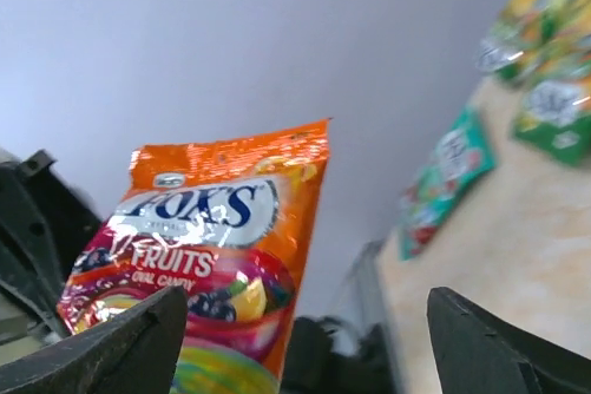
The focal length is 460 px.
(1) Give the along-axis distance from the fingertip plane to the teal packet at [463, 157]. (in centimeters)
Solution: 33.9 centimeters.
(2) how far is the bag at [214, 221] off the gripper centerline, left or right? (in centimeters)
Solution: Left 4.5 centimeters.
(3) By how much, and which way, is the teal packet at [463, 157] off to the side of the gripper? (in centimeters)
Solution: Right 17.5 centimeters.
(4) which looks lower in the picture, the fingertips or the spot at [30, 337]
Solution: The spot at [30, 337].
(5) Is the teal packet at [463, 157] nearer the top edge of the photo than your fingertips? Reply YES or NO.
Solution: YES.
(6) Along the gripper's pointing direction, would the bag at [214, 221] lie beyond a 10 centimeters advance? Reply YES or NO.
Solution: NO.
